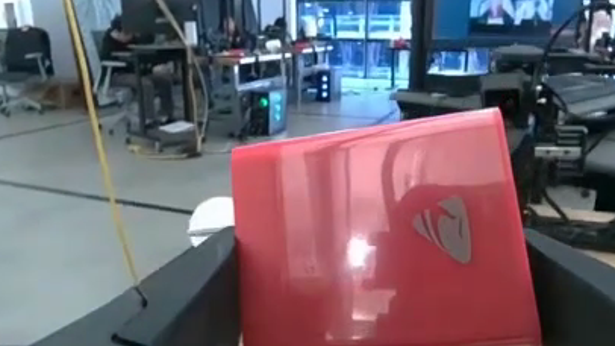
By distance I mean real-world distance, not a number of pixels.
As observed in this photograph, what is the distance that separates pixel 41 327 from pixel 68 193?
66.40 inches

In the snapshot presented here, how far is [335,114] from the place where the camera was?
549.0cm

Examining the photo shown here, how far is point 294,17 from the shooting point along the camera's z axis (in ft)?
18.401

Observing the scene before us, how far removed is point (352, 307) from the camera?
100mm

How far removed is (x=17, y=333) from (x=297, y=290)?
2197 millimetres

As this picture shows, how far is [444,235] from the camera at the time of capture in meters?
0.098

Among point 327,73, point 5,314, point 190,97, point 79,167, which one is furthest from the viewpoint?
point 327,73

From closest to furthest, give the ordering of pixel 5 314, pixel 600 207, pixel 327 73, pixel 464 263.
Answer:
1. pixel 464 263
2. pixel 600 207
3. pixel 5 314
4. pixel 327 73

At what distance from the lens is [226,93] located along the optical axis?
5065 millimetres

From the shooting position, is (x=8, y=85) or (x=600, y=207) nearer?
(x=600, y=207)

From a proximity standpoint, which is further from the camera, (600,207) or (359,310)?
(600,207)

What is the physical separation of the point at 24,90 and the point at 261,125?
2.879 meters

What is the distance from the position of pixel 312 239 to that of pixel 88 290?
2.380 metres

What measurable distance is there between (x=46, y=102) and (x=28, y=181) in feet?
8.325

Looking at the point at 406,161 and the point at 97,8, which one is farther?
the point at 97,8

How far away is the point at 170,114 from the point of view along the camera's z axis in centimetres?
489.6

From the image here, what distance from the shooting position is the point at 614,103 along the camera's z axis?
113.1 cm

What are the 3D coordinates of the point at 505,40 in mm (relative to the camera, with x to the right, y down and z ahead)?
(515, -345, 1239)

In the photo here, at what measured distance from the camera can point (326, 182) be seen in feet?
0.342

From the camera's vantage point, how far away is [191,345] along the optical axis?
0.243ft

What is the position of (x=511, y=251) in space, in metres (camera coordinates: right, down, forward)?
(0.040, 0.015, 0.094)

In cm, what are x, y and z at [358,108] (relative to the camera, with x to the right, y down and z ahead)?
(58.3, -73.4, 554.9)

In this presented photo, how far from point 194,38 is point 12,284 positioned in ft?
8.867
